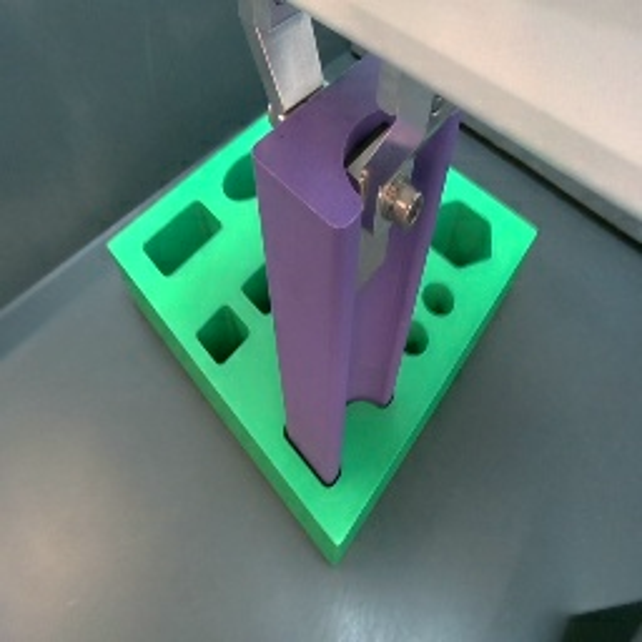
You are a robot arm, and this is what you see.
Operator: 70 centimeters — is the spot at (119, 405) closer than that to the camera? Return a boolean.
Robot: true
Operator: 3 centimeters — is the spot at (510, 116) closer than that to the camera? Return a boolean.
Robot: false
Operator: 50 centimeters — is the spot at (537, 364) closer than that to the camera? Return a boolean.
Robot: true
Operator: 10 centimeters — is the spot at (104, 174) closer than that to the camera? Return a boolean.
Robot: false
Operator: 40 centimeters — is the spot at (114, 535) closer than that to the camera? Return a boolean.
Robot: true
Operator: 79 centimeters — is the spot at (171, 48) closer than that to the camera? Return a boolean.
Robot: true
